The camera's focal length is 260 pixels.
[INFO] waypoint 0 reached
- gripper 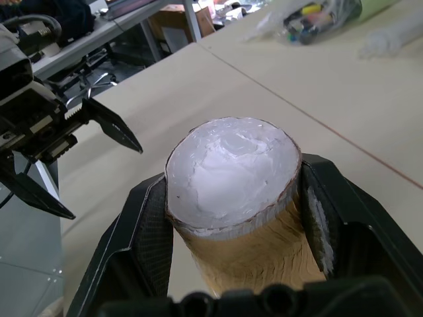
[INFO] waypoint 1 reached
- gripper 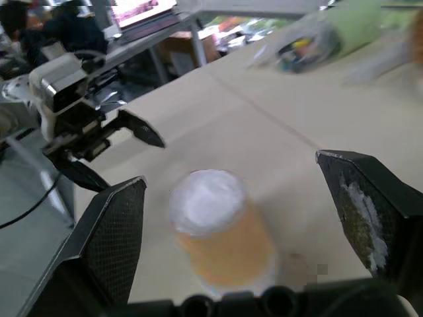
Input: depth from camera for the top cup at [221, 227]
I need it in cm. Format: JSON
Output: {"value_cm": 18.7}
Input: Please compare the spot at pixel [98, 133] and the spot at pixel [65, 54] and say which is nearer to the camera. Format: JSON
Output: {"value": "spot at pixel [65, 54]"}
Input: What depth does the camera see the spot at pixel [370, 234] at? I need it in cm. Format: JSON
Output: {"value_cm": 6.8}
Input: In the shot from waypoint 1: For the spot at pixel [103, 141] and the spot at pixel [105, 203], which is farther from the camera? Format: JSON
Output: {"value": "spot at pixel [103, 141]"}
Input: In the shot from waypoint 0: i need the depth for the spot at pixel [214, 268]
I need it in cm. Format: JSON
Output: {"value_cm": 9.1}
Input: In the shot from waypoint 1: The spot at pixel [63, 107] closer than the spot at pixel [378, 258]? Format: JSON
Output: {"value": false}
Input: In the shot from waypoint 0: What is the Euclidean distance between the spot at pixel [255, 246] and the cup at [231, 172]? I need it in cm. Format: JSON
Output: {"value_cm": 2.6}
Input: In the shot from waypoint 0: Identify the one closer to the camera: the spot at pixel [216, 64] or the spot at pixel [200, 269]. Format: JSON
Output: {"value": "spot at pixel [200, 269]"}
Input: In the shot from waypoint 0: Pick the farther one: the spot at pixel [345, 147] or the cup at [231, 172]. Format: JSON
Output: {"value": "spot at pixel [345, 147]"}
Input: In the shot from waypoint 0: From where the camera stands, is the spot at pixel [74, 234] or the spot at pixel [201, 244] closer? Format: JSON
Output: {"value": "spot at pixel [201, 244]"}
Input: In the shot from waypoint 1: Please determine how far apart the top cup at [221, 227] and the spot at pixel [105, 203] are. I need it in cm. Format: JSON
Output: {"value_cm": 12.6}
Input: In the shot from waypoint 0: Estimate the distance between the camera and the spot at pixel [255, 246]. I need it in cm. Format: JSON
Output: {"value_cm": 8.3}
